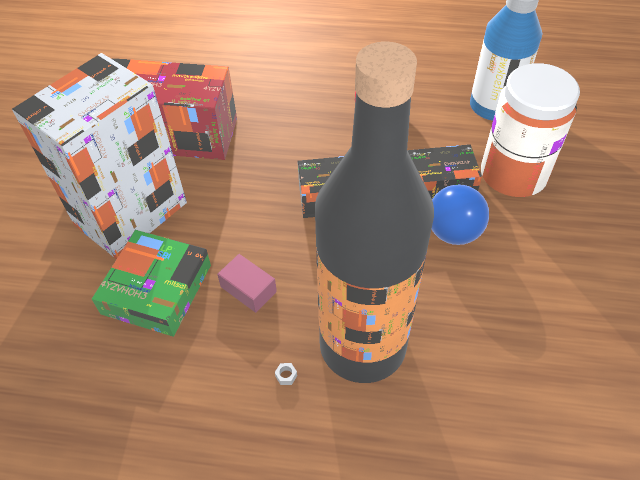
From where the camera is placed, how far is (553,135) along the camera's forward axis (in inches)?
22.67

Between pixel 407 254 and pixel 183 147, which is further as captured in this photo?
pixel 183 147

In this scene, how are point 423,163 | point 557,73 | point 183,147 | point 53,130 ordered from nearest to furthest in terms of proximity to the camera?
point 53,130 < point 557,73 < point 423,163 < point 183,147

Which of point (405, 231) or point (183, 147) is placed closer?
point (405, 231)

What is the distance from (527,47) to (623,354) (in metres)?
0.310

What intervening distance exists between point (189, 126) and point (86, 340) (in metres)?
0.235

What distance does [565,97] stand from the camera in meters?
0.561

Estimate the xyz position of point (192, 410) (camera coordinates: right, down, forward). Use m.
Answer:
(-0.105, 0.140, 0.523)

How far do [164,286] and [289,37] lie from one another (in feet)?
1.323

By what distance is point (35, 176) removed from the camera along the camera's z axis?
0.679 metres

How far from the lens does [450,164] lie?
627 mm

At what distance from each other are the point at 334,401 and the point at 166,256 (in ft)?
0.654

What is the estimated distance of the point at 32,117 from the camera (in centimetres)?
50.7

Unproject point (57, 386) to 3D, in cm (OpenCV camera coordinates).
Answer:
(-22.1, 12.3, 53.7)

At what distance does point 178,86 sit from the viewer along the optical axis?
647 millimetres

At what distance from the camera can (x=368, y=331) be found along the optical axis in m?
0.461

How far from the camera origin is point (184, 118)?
645mm
